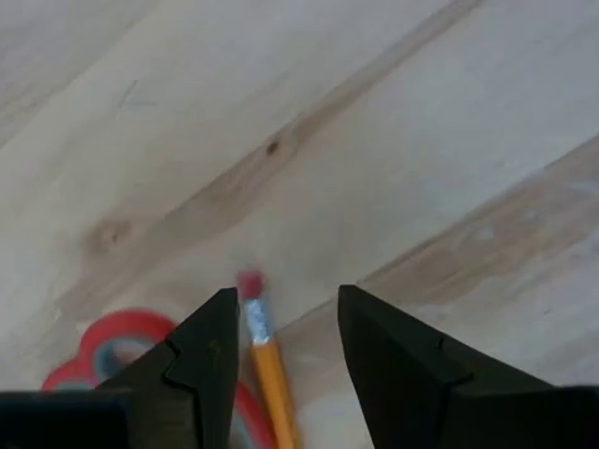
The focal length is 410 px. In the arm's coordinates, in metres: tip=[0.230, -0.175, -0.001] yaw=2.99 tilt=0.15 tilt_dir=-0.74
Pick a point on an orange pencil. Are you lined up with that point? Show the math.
Orange pencil: pixel (267, 362)
Spot straight below the gripper: (286, 281)
Gap right in the picture ≈ -0.005 m
Gap up in the picture ≈ -0.025 m
Picture right, in the arm's axes = (cos(yaw), sin(yaw)) = (cos(2.99), sin(2.99)) = (-0.989, 0.151)
Picture up, in the arm's axes = (-sin(yaw), cos(yaw)) = (-0.151, -0.989)
Move = gap right · picture right + gap up · picture up = -0.005 · (-0.989, 0.151) + (-0.025) · (-0.151, -0.989) = (0.009, 0.024) m
Goal = tip + move = (0.230, -0.175) + (0.009, 0.024) = (0.239, -0.151) m
Distance to move = √(0.009² + 0.024²) = 0.026 m
Lined up (within 0.02 m)? 0.026 ≥ 0.02, so no
